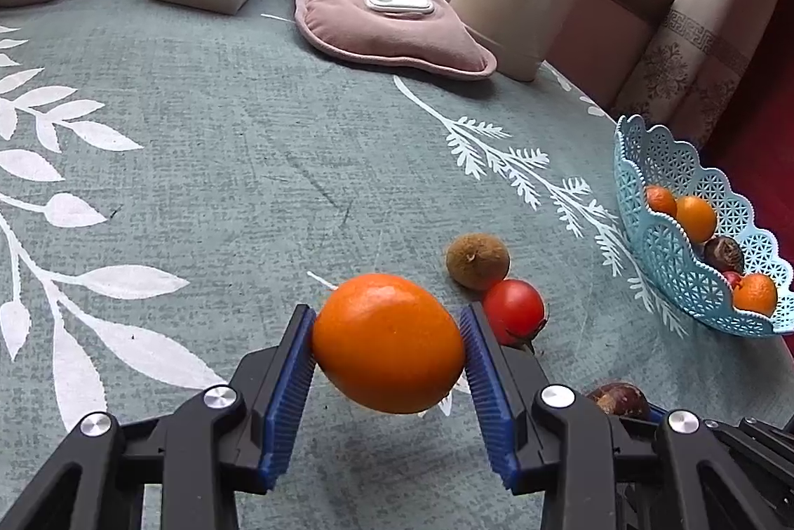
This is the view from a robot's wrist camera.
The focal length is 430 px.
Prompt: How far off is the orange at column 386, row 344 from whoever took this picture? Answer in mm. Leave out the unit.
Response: 100

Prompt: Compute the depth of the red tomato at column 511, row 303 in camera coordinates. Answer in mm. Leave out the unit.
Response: 167

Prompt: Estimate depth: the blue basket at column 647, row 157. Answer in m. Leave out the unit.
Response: 0.330

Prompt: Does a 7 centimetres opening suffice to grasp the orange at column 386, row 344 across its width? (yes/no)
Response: yes

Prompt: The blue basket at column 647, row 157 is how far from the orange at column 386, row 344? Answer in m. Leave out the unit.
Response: 0.334

